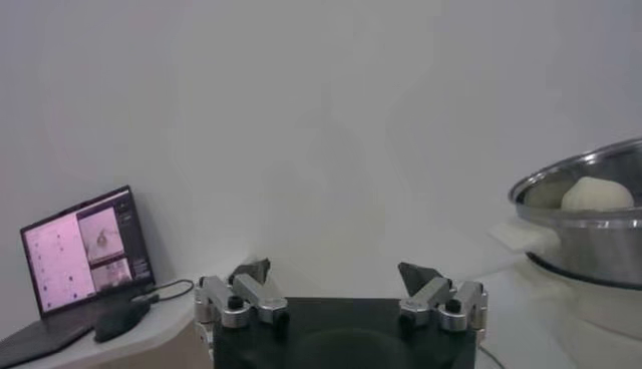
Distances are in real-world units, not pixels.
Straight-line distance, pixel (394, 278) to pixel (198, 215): 19.2 inches.
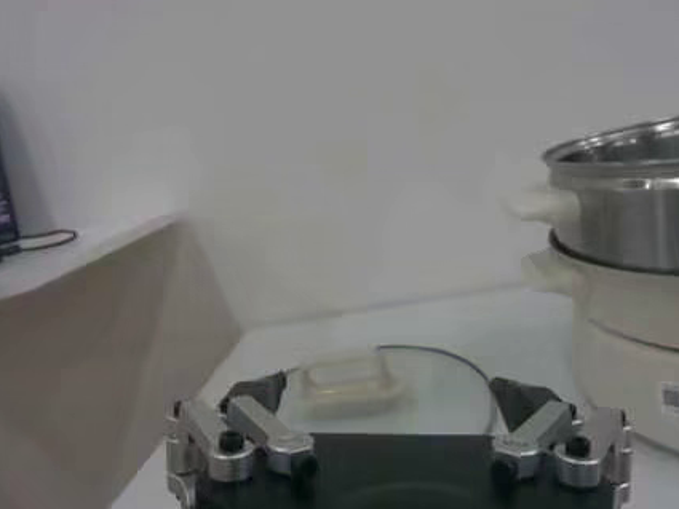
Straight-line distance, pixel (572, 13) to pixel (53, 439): 43.2 inches.
